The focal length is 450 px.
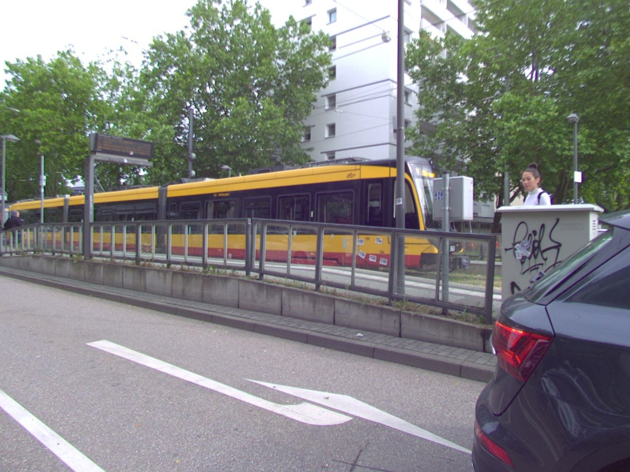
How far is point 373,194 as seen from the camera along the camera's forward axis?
12.7m

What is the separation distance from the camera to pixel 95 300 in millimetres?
9239

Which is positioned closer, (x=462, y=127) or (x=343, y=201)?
(x=343, y=201)

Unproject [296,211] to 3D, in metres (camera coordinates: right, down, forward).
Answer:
(-0.72, -0.93, 17.82)

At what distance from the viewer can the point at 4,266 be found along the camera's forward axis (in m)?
15.5

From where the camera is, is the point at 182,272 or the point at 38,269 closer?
the point at 182,272

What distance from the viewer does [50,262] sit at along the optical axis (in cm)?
1267

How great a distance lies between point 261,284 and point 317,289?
1045 millimetres

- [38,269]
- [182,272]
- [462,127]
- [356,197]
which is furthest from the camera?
[462,127]

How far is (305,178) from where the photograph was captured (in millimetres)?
14320

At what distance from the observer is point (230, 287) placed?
24.2 feet

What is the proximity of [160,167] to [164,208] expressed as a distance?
1786 centimetres

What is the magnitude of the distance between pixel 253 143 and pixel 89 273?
28140mm

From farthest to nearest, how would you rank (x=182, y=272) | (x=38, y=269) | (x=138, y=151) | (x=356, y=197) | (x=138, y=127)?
(x=138, y=127) → (x=356, y=197) → (x=38, y=269) → (x=138, y=151) → (x=182, y=272)

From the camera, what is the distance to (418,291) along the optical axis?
19.7 ft

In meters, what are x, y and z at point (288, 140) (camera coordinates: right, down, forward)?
(-2.25, -8.01, 38.45)

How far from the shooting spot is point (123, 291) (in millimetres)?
9568

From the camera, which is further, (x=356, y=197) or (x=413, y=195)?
(x=356, y=197)

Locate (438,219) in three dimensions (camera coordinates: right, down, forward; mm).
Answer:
(1432, -188, 5201)

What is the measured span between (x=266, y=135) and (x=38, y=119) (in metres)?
19.1

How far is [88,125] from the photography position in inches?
1997

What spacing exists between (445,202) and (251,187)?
11516 millimetres

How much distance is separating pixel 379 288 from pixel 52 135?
4042cm
